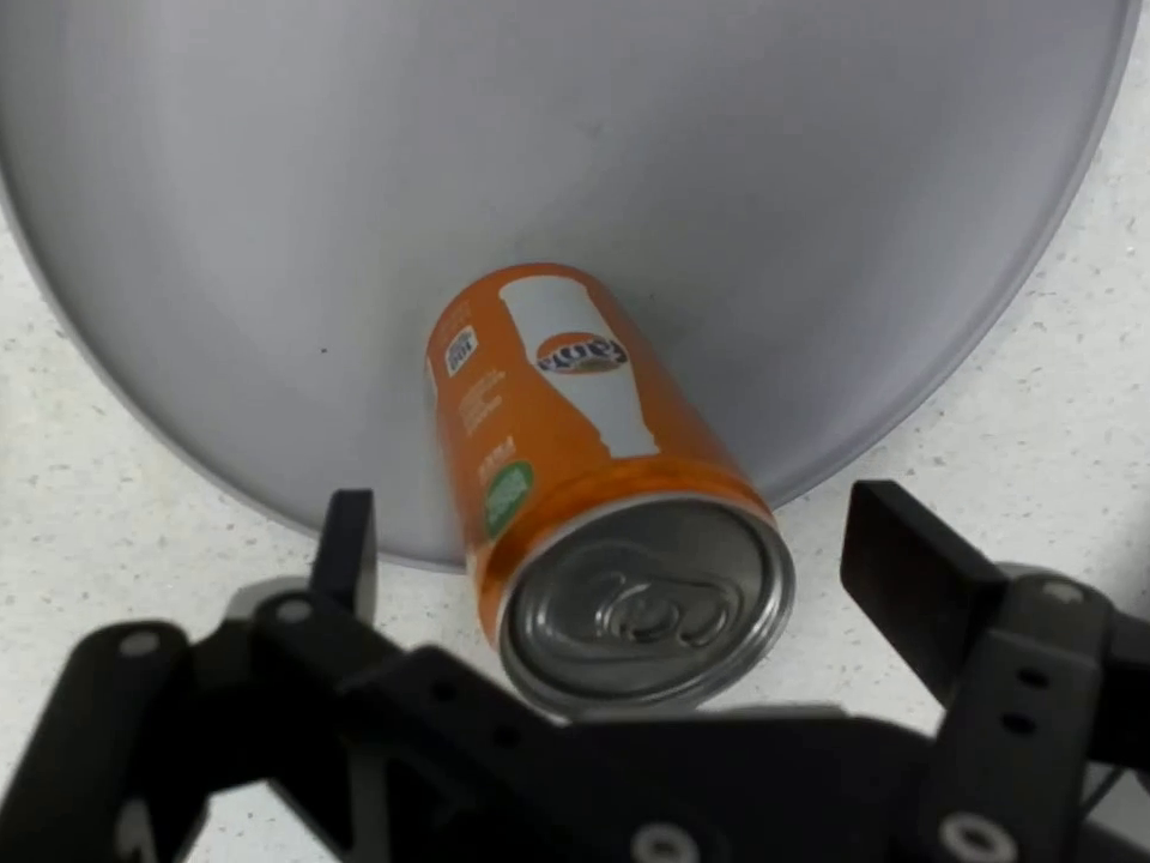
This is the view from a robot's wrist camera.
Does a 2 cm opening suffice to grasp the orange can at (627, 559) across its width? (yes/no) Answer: No
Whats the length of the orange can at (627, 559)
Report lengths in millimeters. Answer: 104 mm
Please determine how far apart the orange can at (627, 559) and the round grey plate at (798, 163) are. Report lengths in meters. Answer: 0.131 m
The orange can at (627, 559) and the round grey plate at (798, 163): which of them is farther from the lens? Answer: The round grey plate
